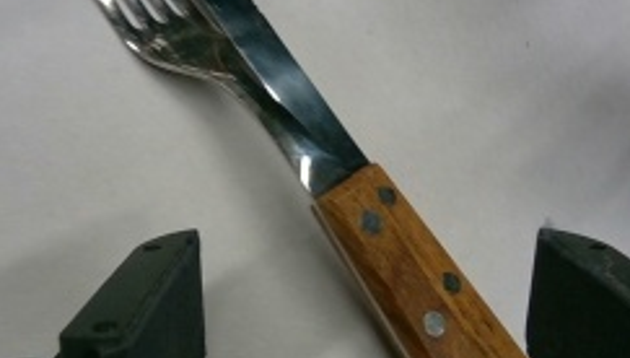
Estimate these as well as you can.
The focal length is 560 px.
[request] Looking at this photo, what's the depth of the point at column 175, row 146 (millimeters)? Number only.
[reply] 137
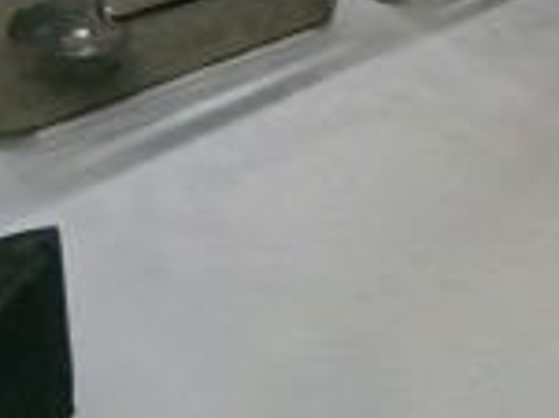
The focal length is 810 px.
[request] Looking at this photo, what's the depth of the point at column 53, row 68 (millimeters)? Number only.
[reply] 223
